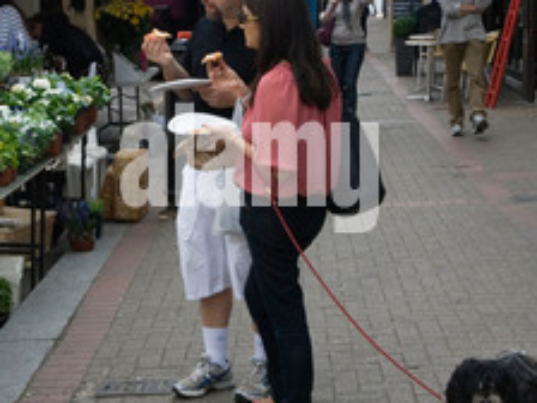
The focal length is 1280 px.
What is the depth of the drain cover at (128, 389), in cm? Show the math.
Opposite edges: (95, 389), (171, 386)
True span: about 34.4 cm
Apparent span = sqrt((171 - 95)^2 + (389 - 386)^2) = 76 px
Depth = focal length * true span / apparent span = 1280 * 34.4 / 76 = 579.4 cm
